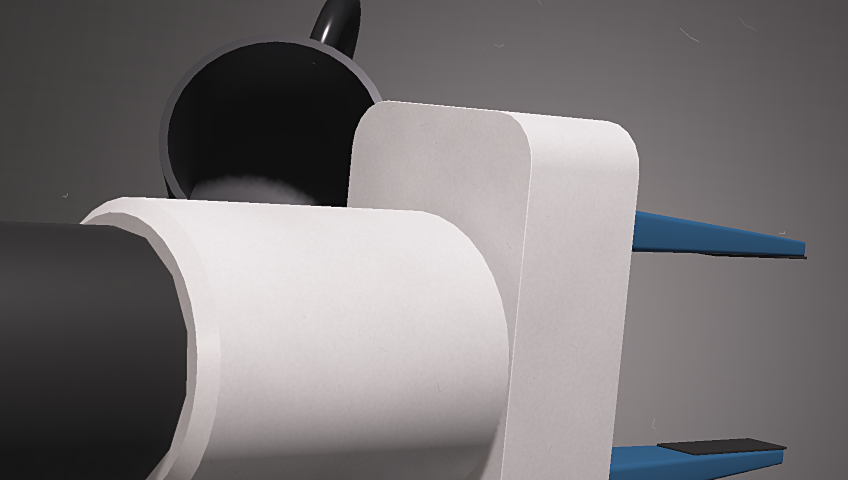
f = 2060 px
Question: What's the z-distance of pixel (255,362) from the camera, in centimetres?
Answer: Maybe 37.6 centimeters.

Question: In terms of distance to the camera, which is greater: pixel (459,456) or pixel (347,111)?
Answer: Pixel (347,111) is farther.

Question: Depth check: is pixel (258,454) in front of pixel (703,76) from the camera's point of view? True or false?
Answer: true

Question: I need to know: is pixel (241,25) over 190 centimeters from the camera? True or false?
Answer: false

Question: Checking: how far is pixel (303,179) from my camera right now, in centimetres?
Answer: The depth is 77.3 centimeters.

